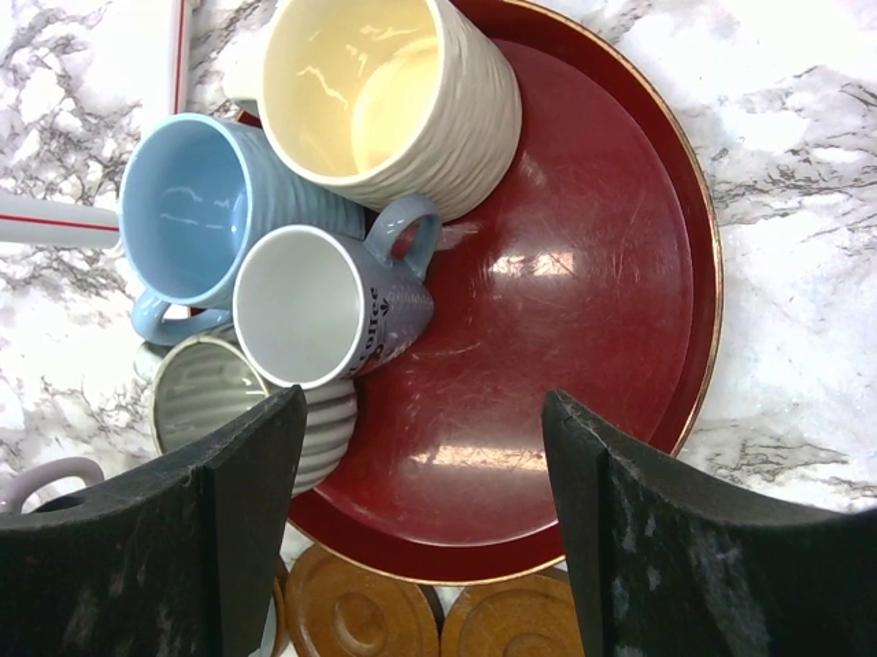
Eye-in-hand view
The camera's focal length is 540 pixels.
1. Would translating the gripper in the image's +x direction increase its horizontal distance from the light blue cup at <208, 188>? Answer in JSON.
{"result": true}
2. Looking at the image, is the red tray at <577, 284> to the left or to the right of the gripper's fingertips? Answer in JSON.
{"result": "right"}
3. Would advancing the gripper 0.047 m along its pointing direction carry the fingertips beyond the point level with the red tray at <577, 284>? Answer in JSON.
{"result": false}
